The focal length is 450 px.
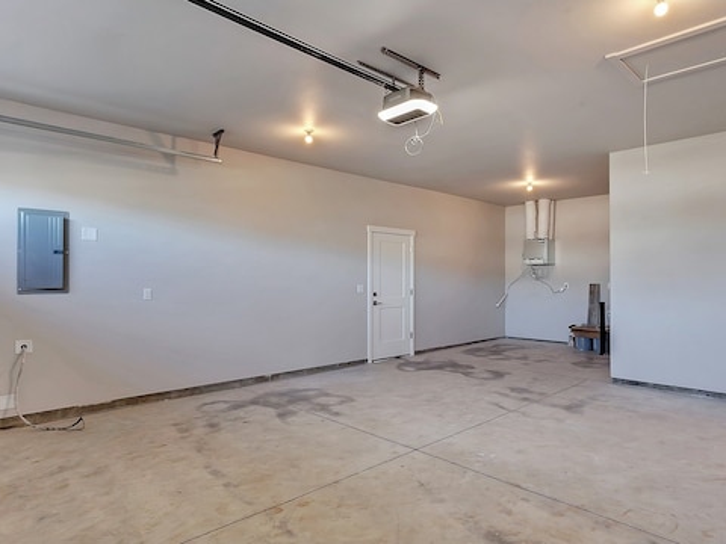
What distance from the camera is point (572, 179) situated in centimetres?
667

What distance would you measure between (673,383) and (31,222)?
6.74 metres

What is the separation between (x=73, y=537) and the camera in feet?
7.69

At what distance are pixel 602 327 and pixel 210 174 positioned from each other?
661cm

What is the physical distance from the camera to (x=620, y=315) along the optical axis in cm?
525

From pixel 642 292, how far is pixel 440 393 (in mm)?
2679

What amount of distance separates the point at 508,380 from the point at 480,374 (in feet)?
1.51

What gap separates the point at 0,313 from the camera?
400 cm

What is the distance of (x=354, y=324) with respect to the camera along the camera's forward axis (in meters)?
6.56

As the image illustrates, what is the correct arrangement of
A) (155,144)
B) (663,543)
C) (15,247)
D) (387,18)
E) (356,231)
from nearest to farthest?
(663,543)
(387,18)
(15,247)
(155,144)
(356,231)

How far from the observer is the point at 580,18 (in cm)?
253

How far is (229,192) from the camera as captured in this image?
533 cm

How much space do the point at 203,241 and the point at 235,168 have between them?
96 centimetres

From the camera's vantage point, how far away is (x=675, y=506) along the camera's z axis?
8.05 ft

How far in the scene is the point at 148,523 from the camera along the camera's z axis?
2.45m

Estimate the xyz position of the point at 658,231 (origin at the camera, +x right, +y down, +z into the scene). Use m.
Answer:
(3.43, -0.46, 4.98)

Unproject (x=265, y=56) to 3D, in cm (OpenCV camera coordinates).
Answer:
(-66, -147, 309)

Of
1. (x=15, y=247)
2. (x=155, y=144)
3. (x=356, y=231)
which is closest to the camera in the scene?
(x=15, y=247)

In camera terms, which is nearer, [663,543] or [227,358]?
[663,543]

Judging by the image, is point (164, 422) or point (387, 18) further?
point (164, 422)

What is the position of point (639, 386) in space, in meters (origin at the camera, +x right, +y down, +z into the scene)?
(3.29, 1.36, 5.13)

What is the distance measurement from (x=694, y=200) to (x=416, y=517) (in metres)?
4.62

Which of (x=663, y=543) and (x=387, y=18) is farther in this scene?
(x=387, y=18)
